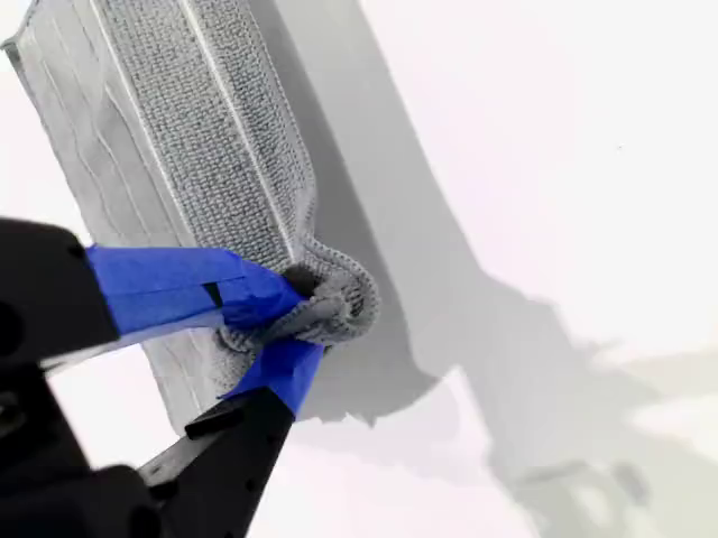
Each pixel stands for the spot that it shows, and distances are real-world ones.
As the crow flies, point [615, 70] to point [585, 48] is 1.2 cm.
From the lens, point [585, 48] is about 17.3 cm away.
The picture puts point [528, 24] at a depth of 17.8 cm.
